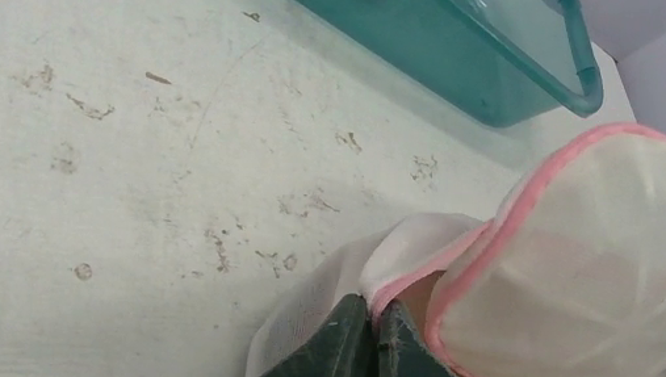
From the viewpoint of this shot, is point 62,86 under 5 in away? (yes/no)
No.

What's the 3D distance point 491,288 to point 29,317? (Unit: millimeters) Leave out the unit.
165

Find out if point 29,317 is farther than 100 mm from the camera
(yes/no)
Yes.

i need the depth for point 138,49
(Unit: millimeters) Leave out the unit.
300

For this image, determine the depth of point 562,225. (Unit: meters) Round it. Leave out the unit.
0.18

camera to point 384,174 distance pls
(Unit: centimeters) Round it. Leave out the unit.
38

